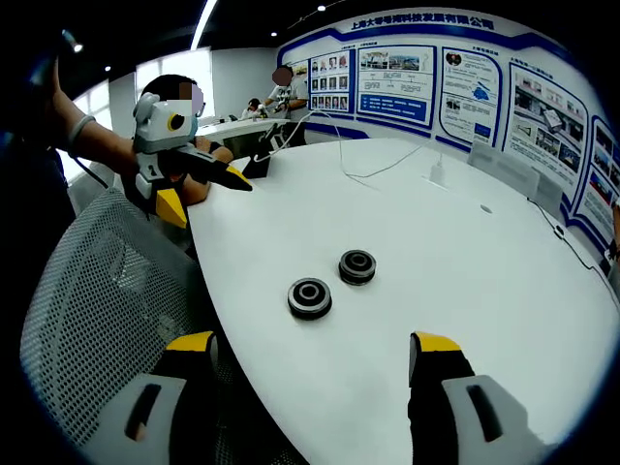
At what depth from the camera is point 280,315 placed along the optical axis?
0.194 meters

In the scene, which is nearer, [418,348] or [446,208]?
[418,348]

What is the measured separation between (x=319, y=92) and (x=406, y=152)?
299.3 cm

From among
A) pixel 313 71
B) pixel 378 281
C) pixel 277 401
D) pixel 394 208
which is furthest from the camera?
pixel 313 71

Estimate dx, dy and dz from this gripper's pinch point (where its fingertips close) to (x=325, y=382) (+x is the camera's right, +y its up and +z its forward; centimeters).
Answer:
(0.5, -5.7, 1.5)

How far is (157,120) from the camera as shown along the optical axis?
0.507 feet

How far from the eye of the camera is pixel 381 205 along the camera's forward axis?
0.377m

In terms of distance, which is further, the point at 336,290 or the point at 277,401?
the point at 336,290

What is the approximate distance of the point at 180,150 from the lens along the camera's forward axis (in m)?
0.213

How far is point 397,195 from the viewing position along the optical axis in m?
0.418

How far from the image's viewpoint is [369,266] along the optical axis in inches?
8.80

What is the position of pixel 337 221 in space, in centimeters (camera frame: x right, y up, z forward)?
(3.9, 2.9, 33.0)

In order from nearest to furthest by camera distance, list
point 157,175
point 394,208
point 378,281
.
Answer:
point 157,175
point 378,281
point 394,208

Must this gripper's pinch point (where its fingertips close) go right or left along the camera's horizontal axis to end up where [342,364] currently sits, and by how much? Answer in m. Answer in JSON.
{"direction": "right", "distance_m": 0.021}

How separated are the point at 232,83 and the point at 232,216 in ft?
15.183

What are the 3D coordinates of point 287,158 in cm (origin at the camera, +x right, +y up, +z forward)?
(-8.6, 26.4, 63.0)

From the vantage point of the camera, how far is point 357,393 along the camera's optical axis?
13.0 centimetres

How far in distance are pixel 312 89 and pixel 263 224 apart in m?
3.700

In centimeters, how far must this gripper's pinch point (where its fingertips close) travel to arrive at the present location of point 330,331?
6.1

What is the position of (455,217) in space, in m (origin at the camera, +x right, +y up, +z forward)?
(0.297, 0.046, 0.354)

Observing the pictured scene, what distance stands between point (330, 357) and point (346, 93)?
10.660ft

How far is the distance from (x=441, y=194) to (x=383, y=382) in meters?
0.471

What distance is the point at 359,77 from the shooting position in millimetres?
2114

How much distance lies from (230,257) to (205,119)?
4.329 meters

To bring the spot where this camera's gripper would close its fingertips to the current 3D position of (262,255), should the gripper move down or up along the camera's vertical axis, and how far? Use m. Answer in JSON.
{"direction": "up", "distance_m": 0.041}

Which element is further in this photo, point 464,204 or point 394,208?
point 464,204

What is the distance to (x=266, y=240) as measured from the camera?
0.290 m
